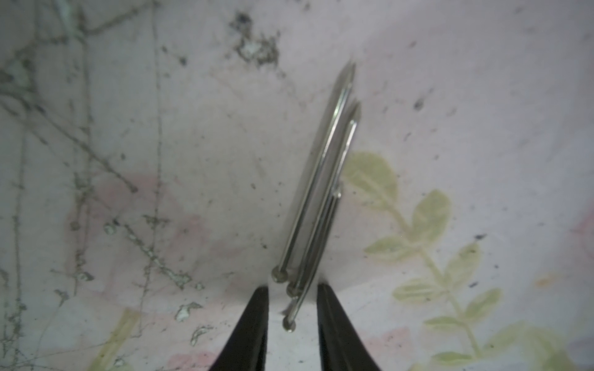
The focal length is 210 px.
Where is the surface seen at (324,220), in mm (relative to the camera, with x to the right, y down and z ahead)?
(12, 14, 77)

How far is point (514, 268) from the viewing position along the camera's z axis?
0.09m

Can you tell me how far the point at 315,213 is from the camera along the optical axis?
0.08 metres

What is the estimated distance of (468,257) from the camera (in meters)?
0.09

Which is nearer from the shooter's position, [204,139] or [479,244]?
[204,139]

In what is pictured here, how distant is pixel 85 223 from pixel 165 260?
0.03m

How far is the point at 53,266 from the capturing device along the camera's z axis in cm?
8.5

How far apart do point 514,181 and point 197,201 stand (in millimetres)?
111

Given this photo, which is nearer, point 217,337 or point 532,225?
point 532,225

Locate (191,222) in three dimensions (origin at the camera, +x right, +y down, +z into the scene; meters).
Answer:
(-0.037, 0.014, 0.077)

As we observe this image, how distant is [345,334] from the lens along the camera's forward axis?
66 mm

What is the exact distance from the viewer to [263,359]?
3.46 inches

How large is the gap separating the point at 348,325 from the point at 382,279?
32mm

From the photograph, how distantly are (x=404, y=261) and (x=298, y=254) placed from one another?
4.5cm

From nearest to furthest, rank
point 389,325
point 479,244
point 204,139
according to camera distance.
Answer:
1. point 204,139
2. point 479,244
3. point 389,325

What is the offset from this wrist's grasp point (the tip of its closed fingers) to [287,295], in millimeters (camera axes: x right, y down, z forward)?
(-3, 0, 1)

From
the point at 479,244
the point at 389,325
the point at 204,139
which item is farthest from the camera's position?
the point at 389,325

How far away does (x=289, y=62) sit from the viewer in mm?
54

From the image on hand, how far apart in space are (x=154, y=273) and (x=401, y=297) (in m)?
0.11

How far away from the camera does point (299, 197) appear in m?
0.07

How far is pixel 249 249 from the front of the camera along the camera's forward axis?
0.273 ft

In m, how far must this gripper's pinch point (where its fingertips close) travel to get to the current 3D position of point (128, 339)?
0.09

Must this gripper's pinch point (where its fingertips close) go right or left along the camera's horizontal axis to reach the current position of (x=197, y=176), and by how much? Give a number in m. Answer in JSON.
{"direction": "left", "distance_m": 0.032}

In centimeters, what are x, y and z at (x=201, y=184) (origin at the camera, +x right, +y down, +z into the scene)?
(-3.1, 0.1, 7.0)

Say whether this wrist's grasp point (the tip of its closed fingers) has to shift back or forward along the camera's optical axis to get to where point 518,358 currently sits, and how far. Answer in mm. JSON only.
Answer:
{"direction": "forward", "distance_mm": 34}

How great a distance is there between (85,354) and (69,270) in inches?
2.61

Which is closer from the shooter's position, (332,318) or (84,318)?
(332,318)
